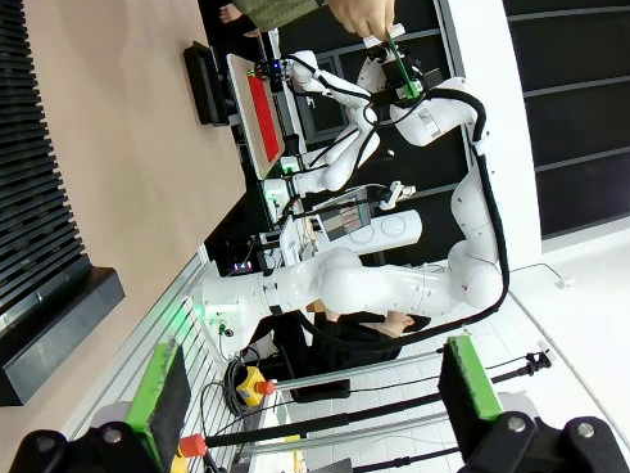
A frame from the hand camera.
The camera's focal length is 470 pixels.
**What's the depth of the spot at x=520, y=350 in this frame, in m? Round it.**
3.80 metres

**What's the depth of the spot at x=608, y=55 in this frame, in m? Round it.**
4.47 metres

**What's the depth of the spot at x=69, y=391 in this frame, in m? Round it.**
0.35 metres

